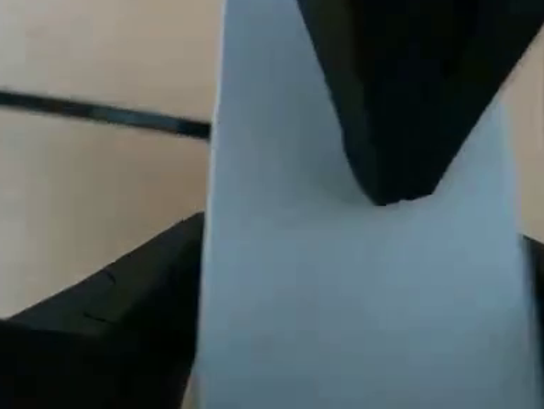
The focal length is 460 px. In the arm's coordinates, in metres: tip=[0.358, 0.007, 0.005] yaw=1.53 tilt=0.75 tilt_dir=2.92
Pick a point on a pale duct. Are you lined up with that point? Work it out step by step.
Pale duct: pixel (338, 282)
Where the gripper would land, going straight down: (341, 238)
Gap right in the image ≈ -0.009 m
Gap up in the image ≈ -0.014 m
Image right, in the arm's axes = (cos(yaw), sin(yaw)) = (cos(1.53), sin(1.53)) = (0.041, 0.999)
Image up, in the arm's axes = (-sin(yaw), cos(yaw)) = (-0.999, 0.041)
Move = gap right * image right + gap up * image up = -0.009 * (0.041, 0.999) + (-0.014) * (-0.999, 0.041) = (0.014, -0.010) m
Goal = tip + move = (0.358, 0.007) + (0.014, -0.010) = (0.372, -0.003) m
Distance to move = sqrt(0.014^2 + (-0.010)^2) = 0.017 m
Lined up (within 0.02 m)? 0.017 < 0.02, so yes
